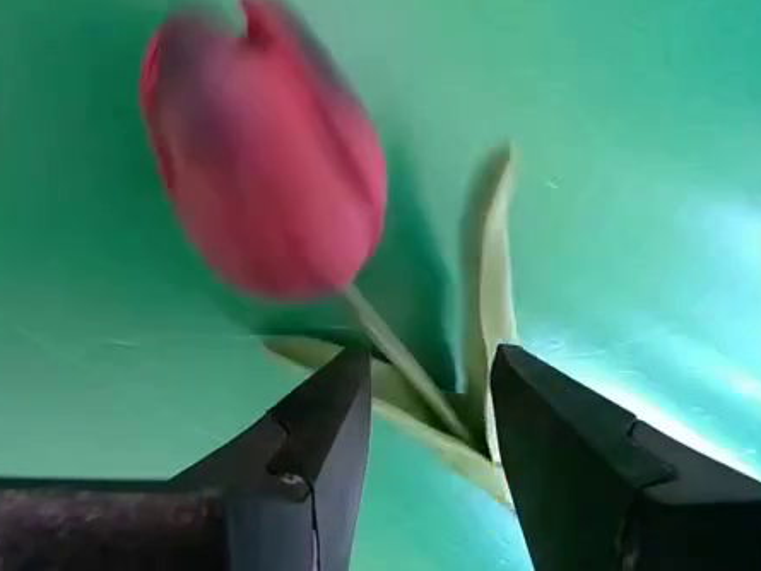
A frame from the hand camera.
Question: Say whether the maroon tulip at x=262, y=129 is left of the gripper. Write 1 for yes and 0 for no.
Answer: 1

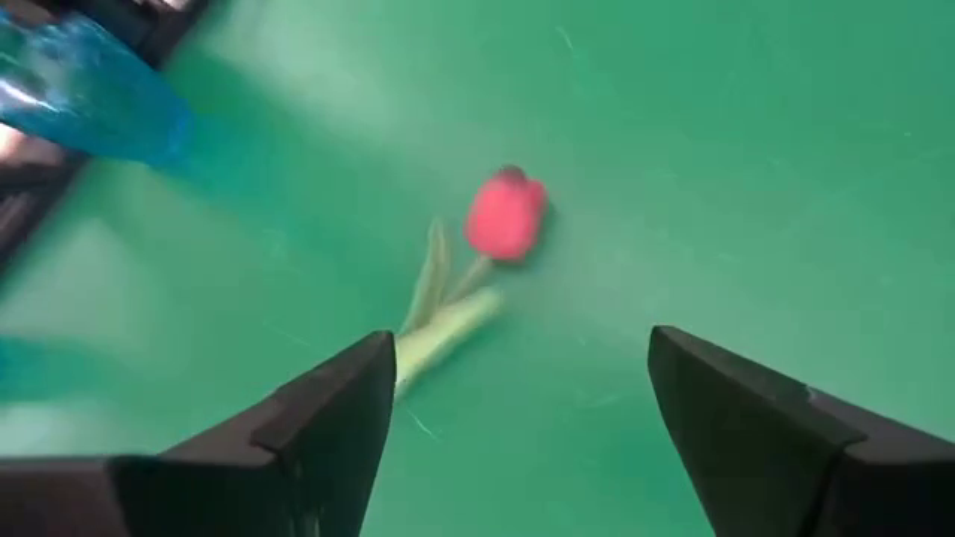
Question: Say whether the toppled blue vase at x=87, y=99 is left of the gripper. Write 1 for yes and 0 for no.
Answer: 1

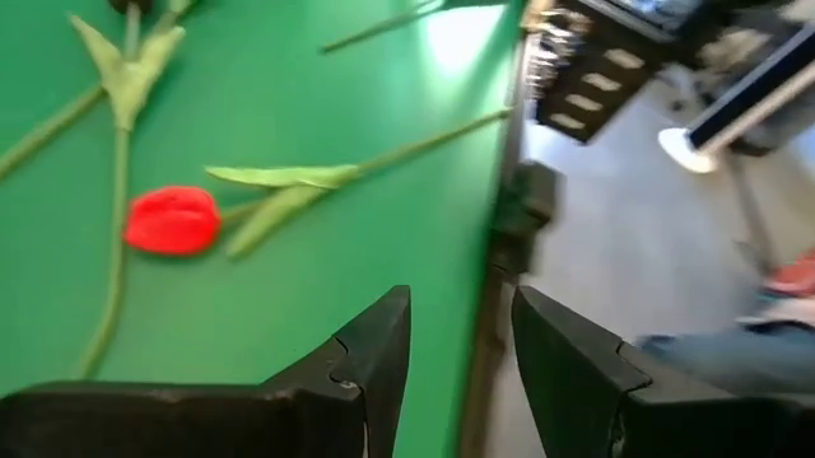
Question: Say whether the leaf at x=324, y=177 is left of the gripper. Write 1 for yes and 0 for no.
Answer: 1

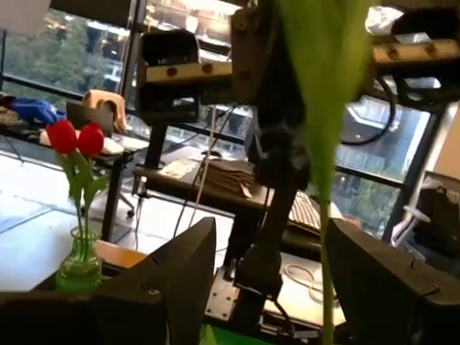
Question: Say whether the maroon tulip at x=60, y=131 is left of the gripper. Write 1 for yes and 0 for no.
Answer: 1

